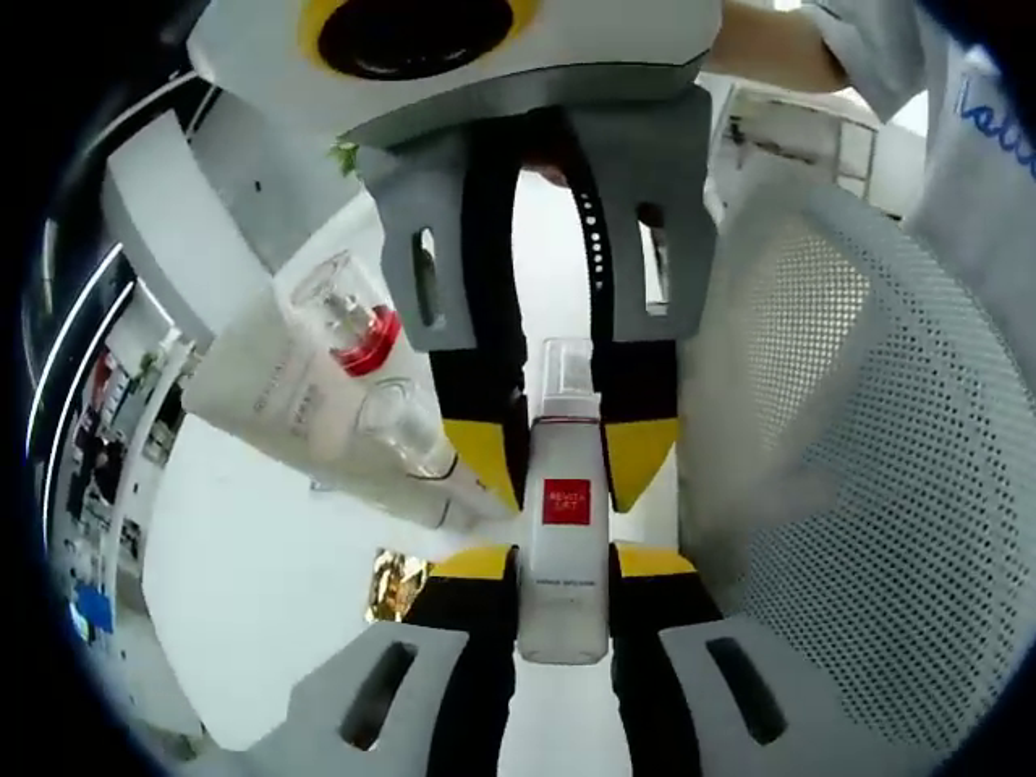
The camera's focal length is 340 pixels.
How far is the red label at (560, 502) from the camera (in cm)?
11.1
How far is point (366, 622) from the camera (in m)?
0.185
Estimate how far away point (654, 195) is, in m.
0.063
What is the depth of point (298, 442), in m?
0.102
